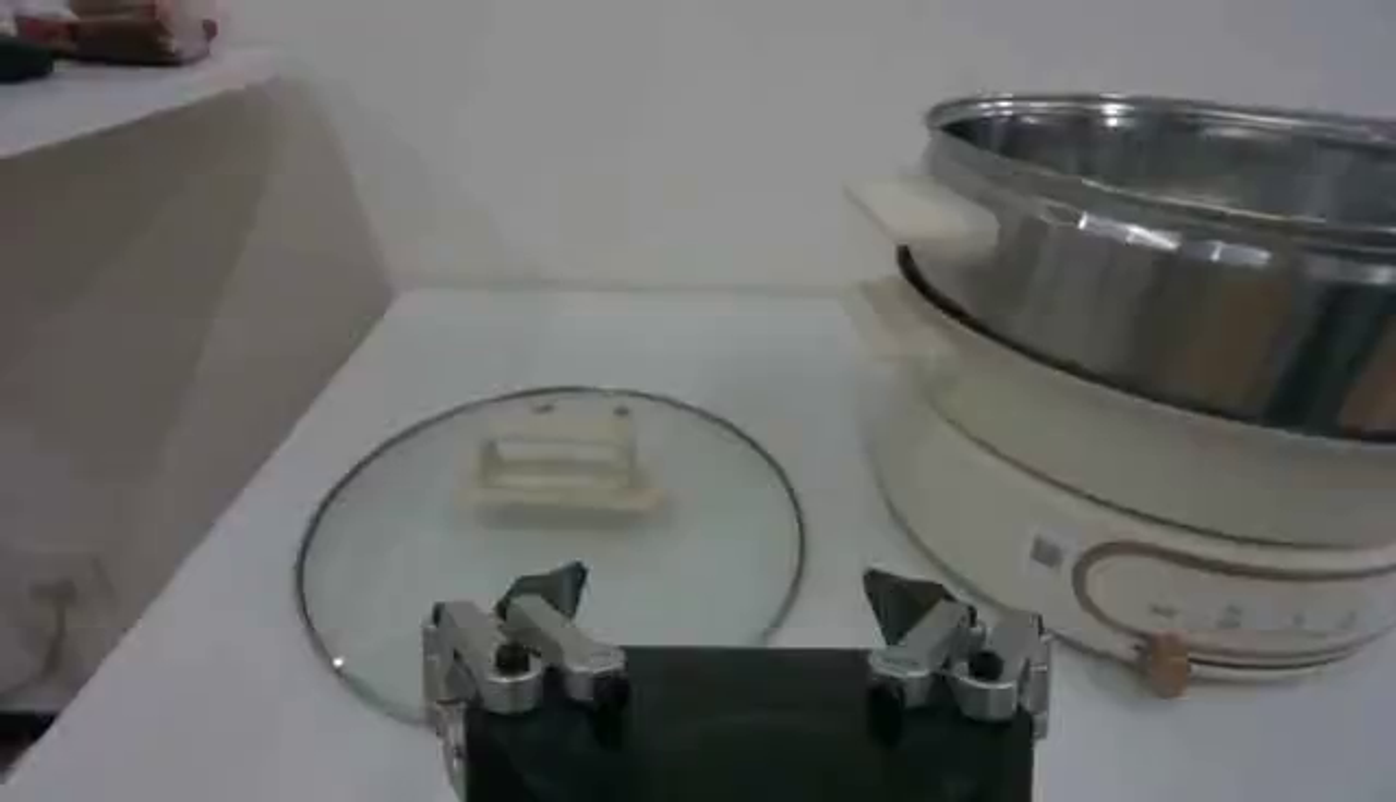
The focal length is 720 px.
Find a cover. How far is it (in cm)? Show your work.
Location: (552, 545)
Endpoints: (297, 595), (788, 483)
Size in the image = √((788 − 297)² + (595 − 483)²) = 504 px
Real size ≈ 28.9 cm
Distance = focal length × real size / size in the image = 720 × 28.9 / 504 = 41.3 cm
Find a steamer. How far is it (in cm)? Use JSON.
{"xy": [1157, 251], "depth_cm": 25.0}
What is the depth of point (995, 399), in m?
0.33
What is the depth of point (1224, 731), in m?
0.33
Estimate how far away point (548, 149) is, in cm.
64.7
